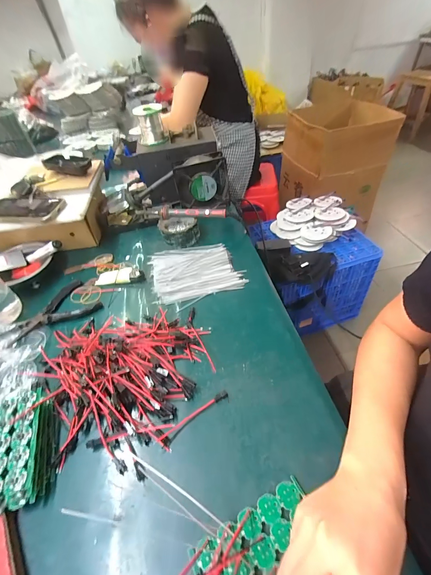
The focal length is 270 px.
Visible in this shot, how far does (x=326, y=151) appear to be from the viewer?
1240 millimetres

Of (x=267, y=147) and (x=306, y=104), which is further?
(x=306, y=104)

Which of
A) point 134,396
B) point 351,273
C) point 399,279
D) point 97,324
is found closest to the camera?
point 134,396

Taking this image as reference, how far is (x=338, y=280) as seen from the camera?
103.1cm

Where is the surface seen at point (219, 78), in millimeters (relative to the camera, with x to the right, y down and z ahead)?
(19, -829, 1103)

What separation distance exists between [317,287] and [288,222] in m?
0.319

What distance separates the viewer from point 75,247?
0.617m

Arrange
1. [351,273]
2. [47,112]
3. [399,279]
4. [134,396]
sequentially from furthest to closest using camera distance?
[47,112], [399,279], [351,273], [134,396]

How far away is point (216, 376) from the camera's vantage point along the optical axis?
0.369m

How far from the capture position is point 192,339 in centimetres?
41.5

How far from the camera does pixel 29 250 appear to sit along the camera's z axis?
590 millimetres

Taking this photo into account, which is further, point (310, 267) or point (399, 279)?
point (399, 279)

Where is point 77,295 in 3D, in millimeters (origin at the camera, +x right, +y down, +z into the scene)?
(-260, 15, 521)

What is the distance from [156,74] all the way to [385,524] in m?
2.547

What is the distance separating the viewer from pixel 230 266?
0.515 metres

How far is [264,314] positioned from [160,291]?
0.191 meters

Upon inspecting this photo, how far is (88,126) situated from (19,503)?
1.370 meters

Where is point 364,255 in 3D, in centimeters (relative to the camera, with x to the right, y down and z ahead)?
(56.3, -11.7, 101.8)

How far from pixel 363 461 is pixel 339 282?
885 mm

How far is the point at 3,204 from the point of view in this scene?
54.9 centimetres

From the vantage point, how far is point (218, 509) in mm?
265

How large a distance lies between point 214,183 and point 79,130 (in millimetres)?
952

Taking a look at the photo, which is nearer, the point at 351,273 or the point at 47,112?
the point at 351,273
